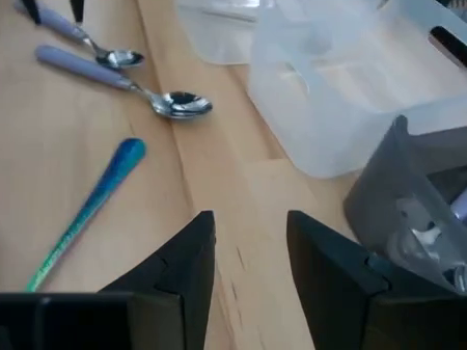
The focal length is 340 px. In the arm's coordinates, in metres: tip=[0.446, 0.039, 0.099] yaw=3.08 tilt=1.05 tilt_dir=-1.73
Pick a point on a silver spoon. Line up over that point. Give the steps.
Silver spoon: at (118, 59)
Spot straight below the gripper: (212, 315)
Error right in the image ≈ -0.090 m
Error up in the image ≈ 0.200 m
Image right, in the arm's axes = (cos(yaw), sin(yaw)) = (cos(3.08), sin(3.08)) = (-0.998, 0.062)
Image up, in the arm's axes = (-sin(yaw), cos(yaw)) = (-0.062, -0.998)
Move = error right × image right + error up × image up = -0.090 × (-0.998, 0.062) + 0.200 × (-0.062, -0.998) = (0.077, -0.205) m
New position = tip + move = (0.446, 0.039) + (0.077, -0.205) = (0.523, -0.166) m
Distance to move = √(0.077² + (-0.205)²) = 0.219 m
Lined up before moving (within 0.02 m)? 0.219 ≥ 0.02, so no
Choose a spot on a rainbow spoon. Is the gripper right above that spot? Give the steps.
Rainbow spoon: at (130, 152)
Spot straight below the gripper: (212, 315)
Error right in the image ≈ -0.065 m
Error up in the image ≈ 0.109 m
Image right, in the arm's axes = (cos(yaw), sin(yaw)) = (cos(3.08), sin(3.08)) = (-0.998, 0.062)
Image up, in the arm's axes = (-sin(yaw), cos(yaw)) = (-0.062, -0.998)
Move = error right × image right + error up × image up = -0.065 × (-0.998, 0.062) + 0.109 × (-0.062, -0.998) = (0.058, -0.113) m
New position = tip + move = (0.446, 0.039) + (0.058, -0.113) = (0.504, -0.074) m
Distance to move = √(0.058² + (-0.113)²) = 0.127 m
Lined up (within 0.02 m)? 0.127 ≥ 0.02, so no
